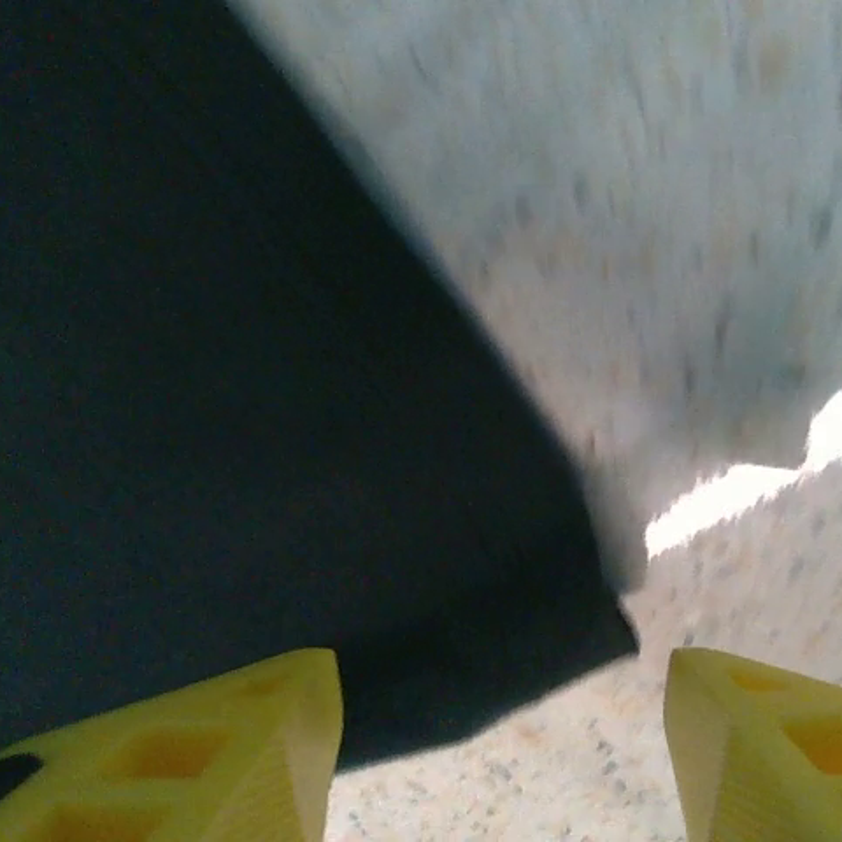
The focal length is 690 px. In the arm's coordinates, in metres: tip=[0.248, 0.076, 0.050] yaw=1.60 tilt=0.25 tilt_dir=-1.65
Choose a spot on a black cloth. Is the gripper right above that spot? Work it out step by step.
Black cloth: at (230, 439)
Going straight down, the gripper lands at: (550, 533)
Gap right in the picture ≈ -0.061 m
Gap up in the picture ≈ 0.016 m
Picture right, in the arm's axes = (cos(yaw), sin(yaw)) = (cos(1.60), sin(1.60)) = (-0.029, 1.000)
Picture up, in the arm's axes = (-sin(yaw), cos(yaw)) = (-1.000, -0.029)
Move = gap right · picture right + gap up · picture up = -0.061 · (-0.029, 1.000) + 0.016 · (-1.000, -0.029) = (-0.014, -0.061) m
New position = tip + move = (0.248, 0.076) + (-0.014, -0.061) = (0.234, 0.015) m
Length of the move = √((-0.014)² + (-0.061)²) = 0.063 m
Lined up (within 0.02 m)? 0.063 ≥ 0.02, so no
